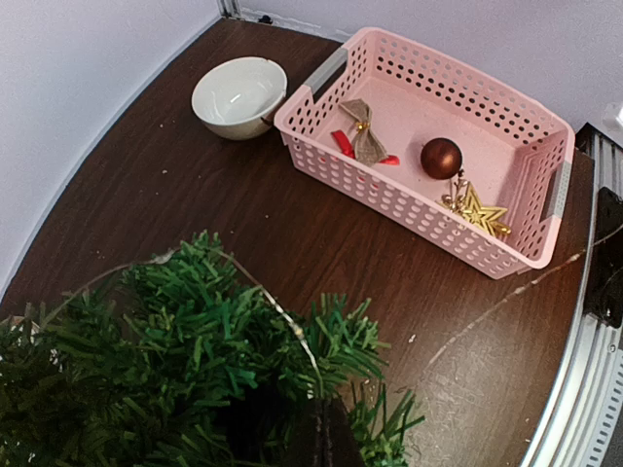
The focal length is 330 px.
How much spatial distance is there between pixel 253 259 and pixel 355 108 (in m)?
0.23

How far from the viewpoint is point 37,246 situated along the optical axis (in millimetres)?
363

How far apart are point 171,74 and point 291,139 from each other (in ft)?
1.05

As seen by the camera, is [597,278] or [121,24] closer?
[597,278]

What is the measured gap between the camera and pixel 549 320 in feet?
1.00

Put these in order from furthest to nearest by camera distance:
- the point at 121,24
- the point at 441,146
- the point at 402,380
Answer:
the point at 121,24 → the point at 441,146 → the point at 402,380

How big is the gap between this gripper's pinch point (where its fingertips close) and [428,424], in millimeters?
249

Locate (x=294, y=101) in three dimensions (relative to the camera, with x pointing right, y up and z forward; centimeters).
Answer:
(-2.6, 14.4, 31.2)

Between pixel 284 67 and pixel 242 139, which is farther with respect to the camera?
pixel 284 67

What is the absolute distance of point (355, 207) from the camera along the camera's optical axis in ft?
1.18

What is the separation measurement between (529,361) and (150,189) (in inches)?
19.59

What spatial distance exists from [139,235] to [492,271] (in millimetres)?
405

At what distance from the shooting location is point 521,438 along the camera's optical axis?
0.26m

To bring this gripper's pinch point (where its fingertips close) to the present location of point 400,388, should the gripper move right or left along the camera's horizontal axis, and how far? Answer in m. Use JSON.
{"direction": "right", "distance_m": 0.077}

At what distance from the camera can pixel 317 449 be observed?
0.215 feet

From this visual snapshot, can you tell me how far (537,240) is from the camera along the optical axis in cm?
26.8

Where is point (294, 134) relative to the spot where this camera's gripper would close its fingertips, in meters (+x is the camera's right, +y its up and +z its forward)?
(-0.025, 0.155, 0.204)

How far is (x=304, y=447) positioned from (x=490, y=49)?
54.8 cm

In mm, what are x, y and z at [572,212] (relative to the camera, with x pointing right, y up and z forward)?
(339, 41, 349)

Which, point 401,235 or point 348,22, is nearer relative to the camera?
point 401,235

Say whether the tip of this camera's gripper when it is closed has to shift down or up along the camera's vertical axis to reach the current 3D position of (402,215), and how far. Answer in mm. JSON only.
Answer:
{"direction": "up", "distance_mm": 81}

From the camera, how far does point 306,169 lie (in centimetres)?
36.4

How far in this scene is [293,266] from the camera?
1.117ft

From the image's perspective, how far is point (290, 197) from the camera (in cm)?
36.8

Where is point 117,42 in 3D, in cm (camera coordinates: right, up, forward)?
(-32.1, 31.8, 38.3)

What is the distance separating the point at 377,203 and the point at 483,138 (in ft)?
0.63

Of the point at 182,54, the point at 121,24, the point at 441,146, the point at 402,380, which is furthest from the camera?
the point at 182,54
